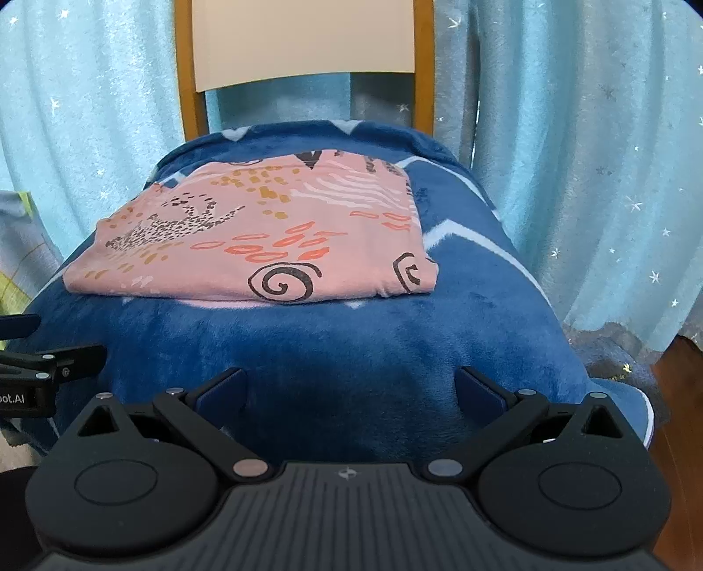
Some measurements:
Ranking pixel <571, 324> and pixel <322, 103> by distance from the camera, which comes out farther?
pixel <571, 324>

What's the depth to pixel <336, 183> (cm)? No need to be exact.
26

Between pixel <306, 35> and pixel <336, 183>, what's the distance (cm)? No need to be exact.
27

